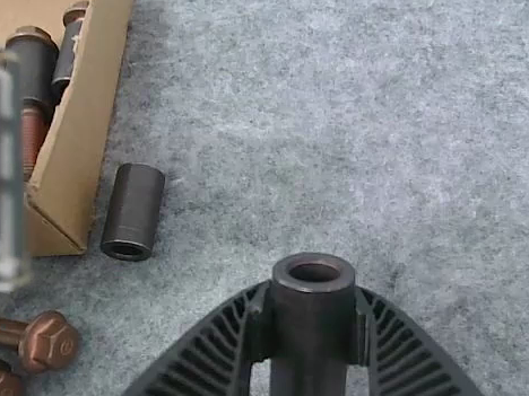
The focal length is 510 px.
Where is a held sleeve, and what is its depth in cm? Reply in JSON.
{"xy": [310, 339], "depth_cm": 12.1}
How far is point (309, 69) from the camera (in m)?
0.278
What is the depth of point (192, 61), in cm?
27.6
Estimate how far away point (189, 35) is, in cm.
28.6
